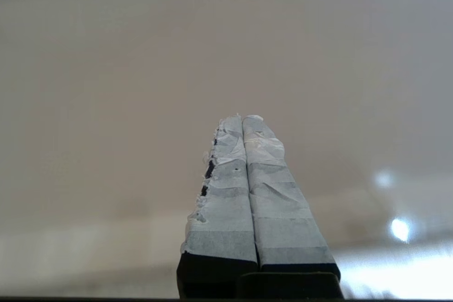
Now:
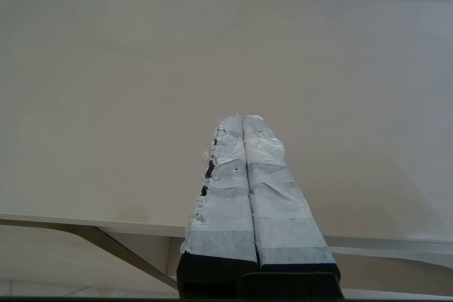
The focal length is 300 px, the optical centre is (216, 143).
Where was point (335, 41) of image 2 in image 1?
[279, 23]
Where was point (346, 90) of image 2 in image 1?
[297, 81]
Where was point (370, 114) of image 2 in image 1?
[324, 106]
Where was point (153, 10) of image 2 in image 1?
[67, 9]
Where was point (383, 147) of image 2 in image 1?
[341, 142]
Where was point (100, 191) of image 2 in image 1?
[44, 251]
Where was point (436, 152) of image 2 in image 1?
[392, 139]
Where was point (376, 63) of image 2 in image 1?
[325, 44]
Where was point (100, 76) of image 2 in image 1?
[18, 105]
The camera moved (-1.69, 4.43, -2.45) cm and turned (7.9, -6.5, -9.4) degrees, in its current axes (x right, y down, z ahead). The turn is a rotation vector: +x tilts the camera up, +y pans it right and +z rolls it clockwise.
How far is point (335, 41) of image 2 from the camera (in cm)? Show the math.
Match in image 1: (279, 23)
Lens distortion: small
Corrected for the turn = (279, 23) rotated by (-7.9, 6.5, 9.4) degrees = (327, 80)
Parallax in y = 80 - 41 = 39 px
Pixels from centre = 80 - 143 = -63 px
Depth = (focal length × move down - pixels from centre × move ahead) / parallax = (300 × 4.43 - (-63) × (-2.45)) / 39 = (1329 - 154.35) / 39 = 1174.65 / 39 = 30.1 cm
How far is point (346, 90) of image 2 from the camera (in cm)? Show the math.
Match in image 1: (297, 81)
Lens distortion: small
Corrected for the turn = (297, 81) rotated by (-7.9, 6.5, 9.4) degrees = (339, 139)
Parallax in y = 139 - 90 = 49 px
Pixels from centre = 139 - 143 = -4 px
Depth = (focal length × move down - pixels from centre × move ahead) / parallax = (300 × 4.43 - (-4) × (-2.45)) / 49 = (1329 - 9.8) / 49 = 1319.2 / 49 = 26.9 cm
